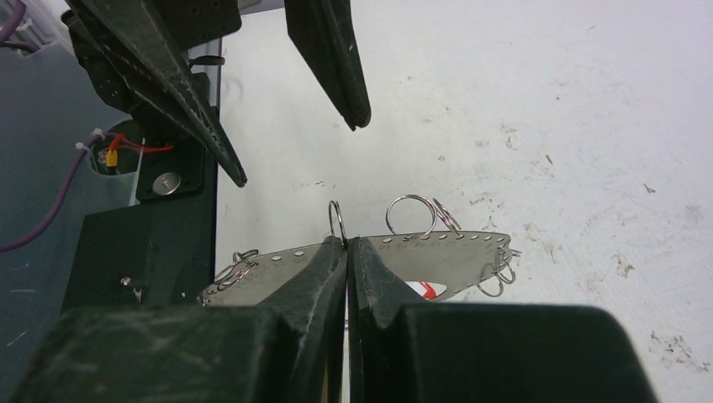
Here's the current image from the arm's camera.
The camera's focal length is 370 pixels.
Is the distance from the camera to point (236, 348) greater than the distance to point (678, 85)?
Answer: no
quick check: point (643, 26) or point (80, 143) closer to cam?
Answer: point (80, 143)
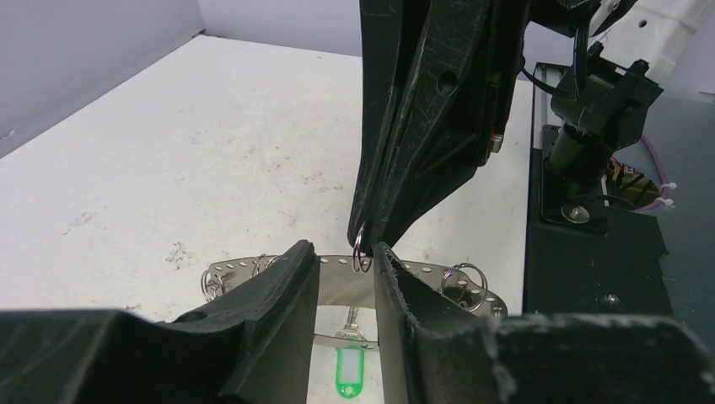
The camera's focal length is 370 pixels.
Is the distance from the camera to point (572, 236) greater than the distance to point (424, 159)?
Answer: yes
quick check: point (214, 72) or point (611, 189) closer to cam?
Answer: point (611, 189)
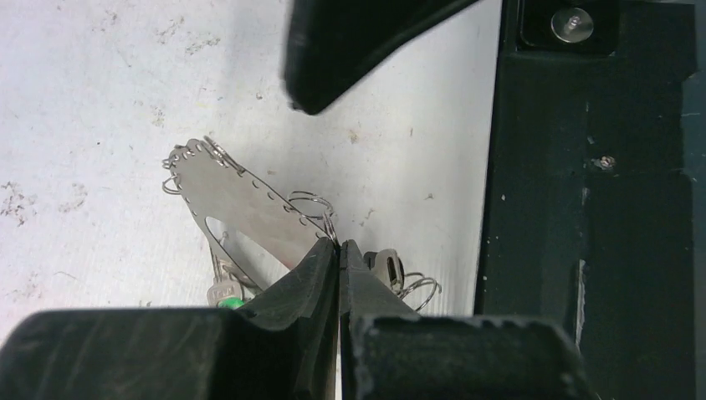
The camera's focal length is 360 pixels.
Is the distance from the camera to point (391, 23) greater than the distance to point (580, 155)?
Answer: no
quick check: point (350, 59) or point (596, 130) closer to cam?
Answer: point (350, 59)
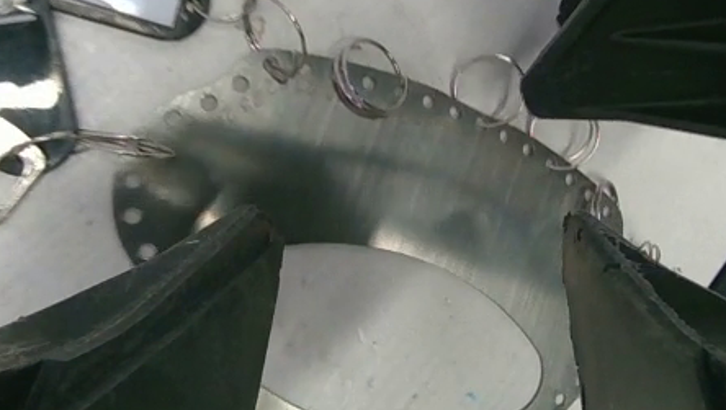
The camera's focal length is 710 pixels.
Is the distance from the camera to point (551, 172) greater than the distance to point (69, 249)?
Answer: yes
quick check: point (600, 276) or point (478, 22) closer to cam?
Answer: point (600, 276)
